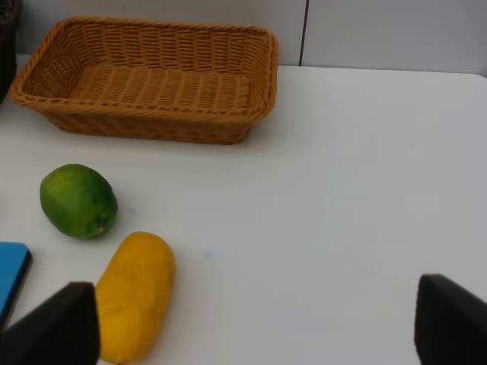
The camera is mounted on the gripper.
With 20 in more along my pointing direction, would I still be short of the green fruit? Format: JSON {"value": false}
Does the end effector need a leftward or rightward shift to align with the green fruit? Format: JSON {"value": "left"}
what's the side-to-side gap from the fingers to the yellow mango
Report lengths in inches. Format: JSON Count right as positive. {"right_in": -3.3}
I need the approach-axis distance from the fingertips to the yellow mango. Report lengths in inches. Format: JSON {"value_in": 8.2}
